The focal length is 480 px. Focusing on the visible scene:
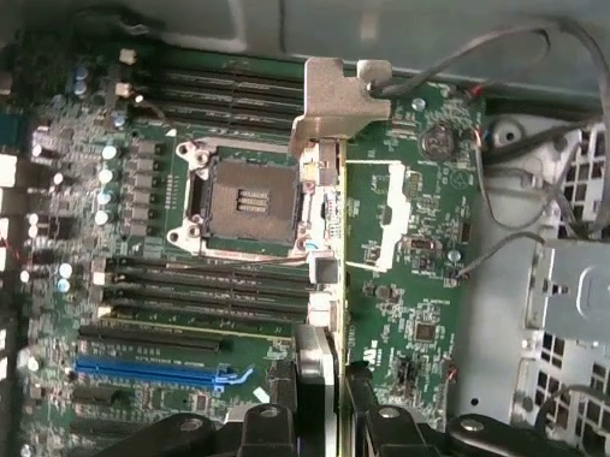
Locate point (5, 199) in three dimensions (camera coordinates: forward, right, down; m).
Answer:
(0.275, -0.178, -0.018)

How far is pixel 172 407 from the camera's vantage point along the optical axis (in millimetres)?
306

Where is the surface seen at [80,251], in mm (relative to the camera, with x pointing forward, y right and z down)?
(301, -145, 15)

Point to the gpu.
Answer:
(318, 374)

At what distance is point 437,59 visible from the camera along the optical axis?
27.5 centimetres

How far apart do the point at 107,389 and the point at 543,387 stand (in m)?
0.29

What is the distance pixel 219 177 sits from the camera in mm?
301

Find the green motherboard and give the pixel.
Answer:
(404, 266)

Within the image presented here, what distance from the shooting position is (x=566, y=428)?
28.8 centimetres

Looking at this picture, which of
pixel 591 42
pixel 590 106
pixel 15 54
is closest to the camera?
pixel 591 42

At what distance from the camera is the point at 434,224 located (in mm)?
311

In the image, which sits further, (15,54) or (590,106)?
(590,106)

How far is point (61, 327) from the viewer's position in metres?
0.30

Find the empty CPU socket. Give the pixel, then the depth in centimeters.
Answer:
[241, 193], 30.3 centimeters

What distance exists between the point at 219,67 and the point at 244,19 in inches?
2.02

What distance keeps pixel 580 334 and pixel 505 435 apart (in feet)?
0.55

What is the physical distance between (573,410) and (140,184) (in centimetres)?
29.8

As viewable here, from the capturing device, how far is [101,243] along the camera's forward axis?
30.1 centimetres

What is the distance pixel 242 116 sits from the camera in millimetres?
303

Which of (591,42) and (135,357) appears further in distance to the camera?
(135,357)
